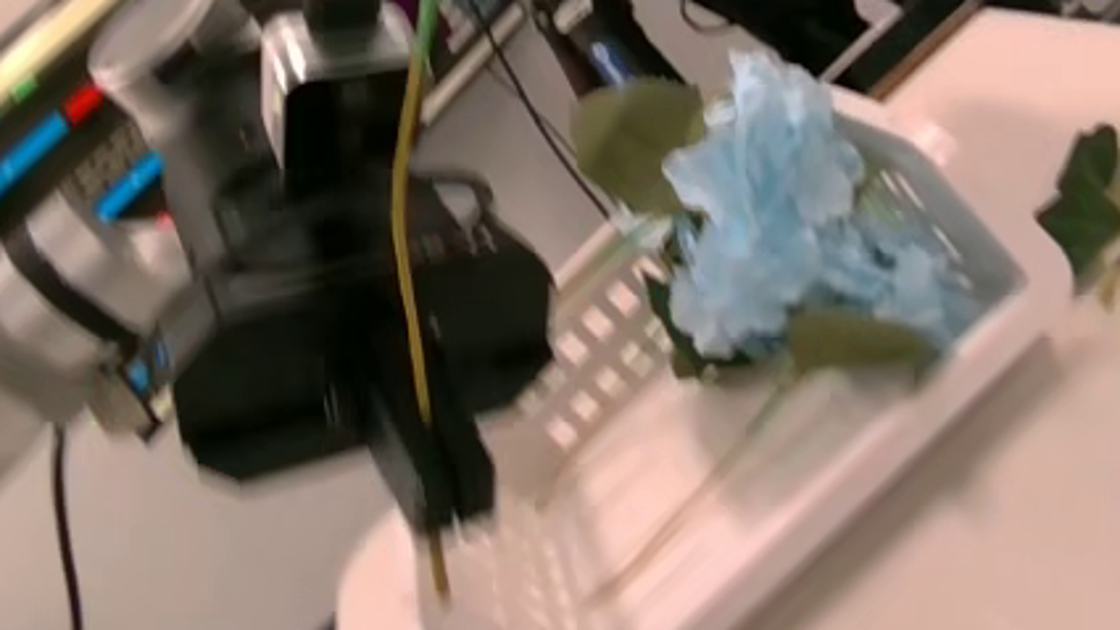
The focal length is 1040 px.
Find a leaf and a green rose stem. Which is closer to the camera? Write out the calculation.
Leaf: at (810, 341), depth ≈ 49.0 cm
Green rose stem: at (720, 470), depth ≈ 60.9 cm
Comparison: 49.0 < 60.9
Closer: leaf
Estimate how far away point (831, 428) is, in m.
0.56
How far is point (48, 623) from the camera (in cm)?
251.8
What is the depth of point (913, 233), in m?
0.53
